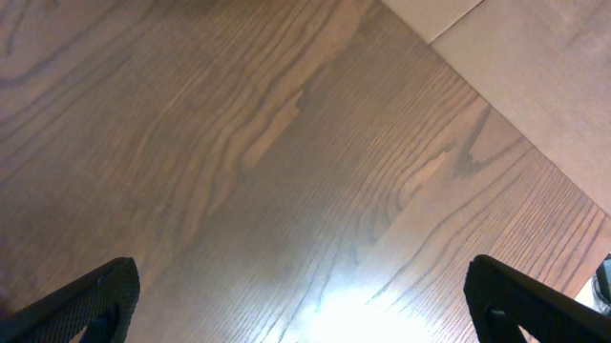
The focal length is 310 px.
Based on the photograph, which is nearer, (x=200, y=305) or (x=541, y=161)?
(x=200, y=305)

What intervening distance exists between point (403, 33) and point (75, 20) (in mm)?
395

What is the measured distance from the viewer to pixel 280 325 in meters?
0.380

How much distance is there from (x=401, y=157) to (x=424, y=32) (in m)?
0.160

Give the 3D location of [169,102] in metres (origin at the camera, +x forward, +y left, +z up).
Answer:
(0.367, 0.159, 0.081)

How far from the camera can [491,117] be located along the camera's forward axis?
409mm

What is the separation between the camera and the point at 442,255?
1.319ft

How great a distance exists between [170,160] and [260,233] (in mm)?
138

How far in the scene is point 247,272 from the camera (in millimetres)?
376

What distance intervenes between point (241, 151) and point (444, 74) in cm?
28.0

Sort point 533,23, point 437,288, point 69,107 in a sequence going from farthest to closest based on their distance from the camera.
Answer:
point 437,288 → point 69,107 → point 533,23

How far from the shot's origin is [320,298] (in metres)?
0.385

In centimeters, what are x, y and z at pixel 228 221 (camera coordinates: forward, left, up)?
(37.4, 8.9, -6.2)

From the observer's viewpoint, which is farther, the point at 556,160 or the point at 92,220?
the point at 556,160

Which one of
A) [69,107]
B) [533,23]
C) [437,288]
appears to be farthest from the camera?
[437,288]

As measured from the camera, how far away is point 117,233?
0.361 m

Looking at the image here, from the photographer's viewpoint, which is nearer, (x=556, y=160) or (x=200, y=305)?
(x=200, y=305)

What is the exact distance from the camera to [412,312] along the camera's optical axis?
0.398m

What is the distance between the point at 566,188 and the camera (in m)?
0.421

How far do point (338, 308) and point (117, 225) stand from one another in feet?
0.933

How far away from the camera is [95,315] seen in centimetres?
7.1

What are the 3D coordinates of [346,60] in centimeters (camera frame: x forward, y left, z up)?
(39.0, -5.5, 13.9)

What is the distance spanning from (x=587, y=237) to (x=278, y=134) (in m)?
0.447
